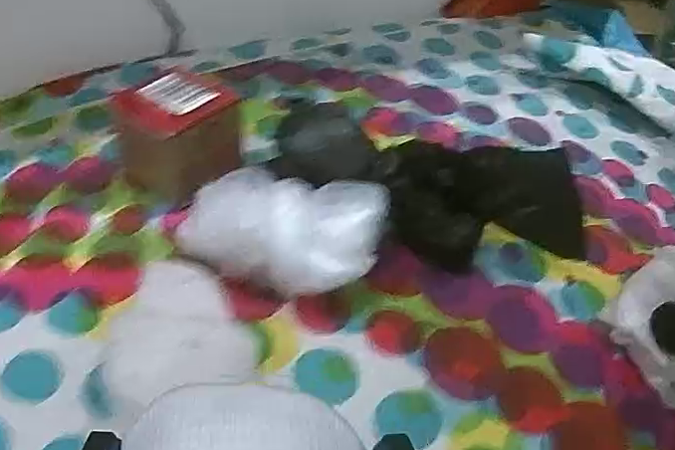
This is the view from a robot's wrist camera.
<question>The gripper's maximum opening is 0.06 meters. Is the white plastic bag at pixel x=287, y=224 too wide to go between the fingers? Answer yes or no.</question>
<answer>No</answer>
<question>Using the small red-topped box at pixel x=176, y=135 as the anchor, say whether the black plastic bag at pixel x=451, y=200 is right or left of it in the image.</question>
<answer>Right</answer>
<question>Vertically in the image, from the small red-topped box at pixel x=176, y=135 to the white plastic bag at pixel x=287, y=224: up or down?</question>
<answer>Down</answer>
